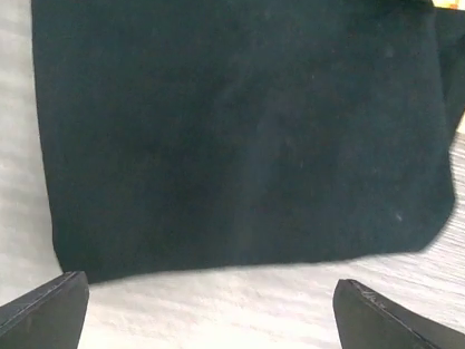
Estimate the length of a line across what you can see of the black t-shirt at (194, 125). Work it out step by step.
Physical span: about 24.5 cm
Edge pixels: (39, 125), (456, 125)
Span in pixels = 456 - 39 = 417 px
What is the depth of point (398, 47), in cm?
24.0
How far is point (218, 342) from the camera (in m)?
0.27
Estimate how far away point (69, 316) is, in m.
0.13
